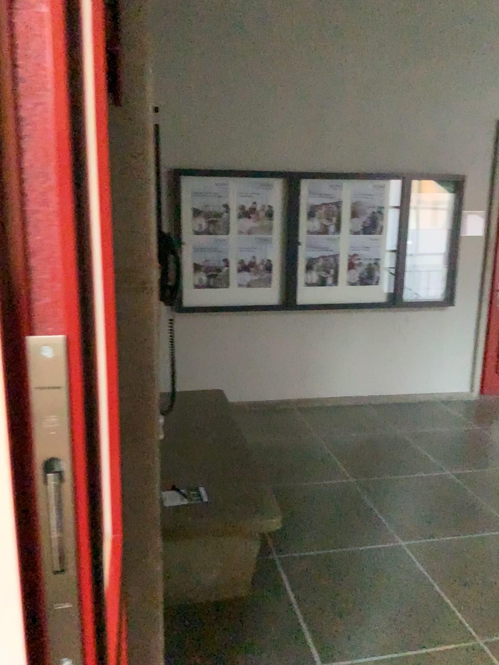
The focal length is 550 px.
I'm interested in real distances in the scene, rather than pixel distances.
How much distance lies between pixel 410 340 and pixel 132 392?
13.8ft

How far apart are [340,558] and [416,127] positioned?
3.48 m

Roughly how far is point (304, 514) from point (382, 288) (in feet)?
7.68

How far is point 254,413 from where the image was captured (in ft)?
15.4

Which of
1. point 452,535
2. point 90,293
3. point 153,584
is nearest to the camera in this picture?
point 90,293

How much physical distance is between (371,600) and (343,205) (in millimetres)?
3104

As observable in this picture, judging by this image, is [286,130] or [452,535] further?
[286,130]

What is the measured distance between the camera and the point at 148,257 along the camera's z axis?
3.53 ft

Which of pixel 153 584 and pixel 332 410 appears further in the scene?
pixel 332 410

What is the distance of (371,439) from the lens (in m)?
4.18

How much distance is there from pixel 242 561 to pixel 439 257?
3.36m

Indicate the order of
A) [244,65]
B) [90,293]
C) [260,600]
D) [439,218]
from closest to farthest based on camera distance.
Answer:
[90,293], [260,600], [244,65], [439,218]

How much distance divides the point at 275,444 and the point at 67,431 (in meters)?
3.67

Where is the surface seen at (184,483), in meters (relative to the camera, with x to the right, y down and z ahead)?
(-0.29, 0.72, 2.52)

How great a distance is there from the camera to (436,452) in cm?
396

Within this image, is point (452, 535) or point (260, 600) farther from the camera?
point (452, 535)

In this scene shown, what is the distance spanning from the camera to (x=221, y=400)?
3760 mm

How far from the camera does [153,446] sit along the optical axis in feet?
3.75

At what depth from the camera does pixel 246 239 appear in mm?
4504

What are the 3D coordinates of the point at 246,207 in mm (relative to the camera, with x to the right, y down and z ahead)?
(-12, -943, 4449)

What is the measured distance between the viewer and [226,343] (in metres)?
4.65

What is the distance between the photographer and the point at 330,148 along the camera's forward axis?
4.49 m

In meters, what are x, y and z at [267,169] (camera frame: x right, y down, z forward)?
(0.15, -1.25, 4.43)
